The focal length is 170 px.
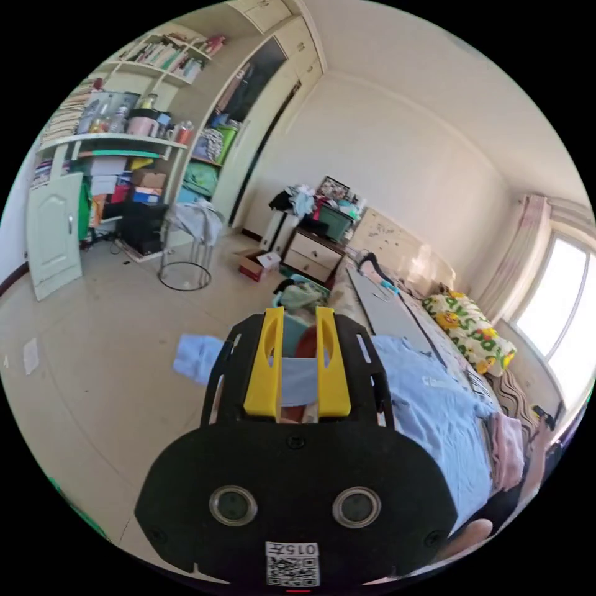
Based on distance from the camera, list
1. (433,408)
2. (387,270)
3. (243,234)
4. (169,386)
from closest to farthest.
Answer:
1. (433,408)
2. (169,386)
3. (387,270)
4. (243,234)

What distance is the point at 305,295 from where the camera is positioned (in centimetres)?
97.5

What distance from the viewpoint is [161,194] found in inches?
37.76

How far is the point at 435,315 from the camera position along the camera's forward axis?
144.9cm

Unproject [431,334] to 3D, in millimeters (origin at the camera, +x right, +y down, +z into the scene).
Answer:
(942, 219, 1028)

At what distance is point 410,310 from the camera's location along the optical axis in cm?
124.3

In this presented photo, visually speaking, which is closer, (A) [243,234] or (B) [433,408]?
(B) [433,408]

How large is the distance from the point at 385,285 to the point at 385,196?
1.33 m

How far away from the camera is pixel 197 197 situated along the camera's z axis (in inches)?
51.06

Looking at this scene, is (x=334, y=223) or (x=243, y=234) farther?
(x=243, y=234)

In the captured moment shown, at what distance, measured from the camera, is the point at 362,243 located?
206.2 cm

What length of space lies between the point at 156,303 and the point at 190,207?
627 millimetres

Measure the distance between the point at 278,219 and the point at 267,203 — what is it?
66.1 centimetres

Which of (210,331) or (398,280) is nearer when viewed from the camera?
(210,331)

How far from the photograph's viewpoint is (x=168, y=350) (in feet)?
2.29

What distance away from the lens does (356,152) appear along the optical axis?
1.67 metres

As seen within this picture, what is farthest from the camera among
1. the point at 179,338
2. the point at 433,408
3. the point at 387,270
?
the point at 387,270

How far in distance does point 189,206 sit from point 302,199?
1.16 m

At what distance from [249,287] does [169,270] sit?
2.283 ft

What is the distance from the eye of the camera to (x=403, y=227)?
1.96 metres

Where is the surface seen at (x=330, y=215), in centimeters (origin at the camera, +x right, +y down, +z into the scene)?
(34.2, -97.4, 177.1)

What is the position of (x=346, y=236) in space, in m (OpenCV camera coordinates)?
(0.557, -0.801, 1.958)

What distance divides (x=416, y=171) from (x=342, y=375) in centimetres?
283.6
